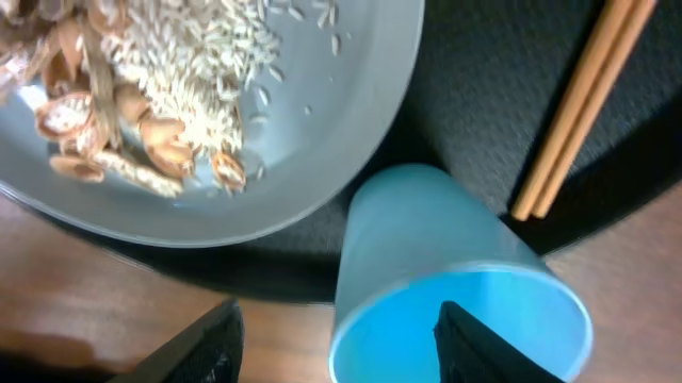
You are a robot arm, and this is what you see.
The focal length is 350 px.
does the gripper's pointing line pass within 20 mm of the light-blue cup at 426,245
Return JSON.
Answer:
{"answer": false}
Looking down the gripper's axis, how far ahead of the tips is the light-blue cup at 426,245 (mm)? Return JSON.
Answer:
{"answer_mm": 8}
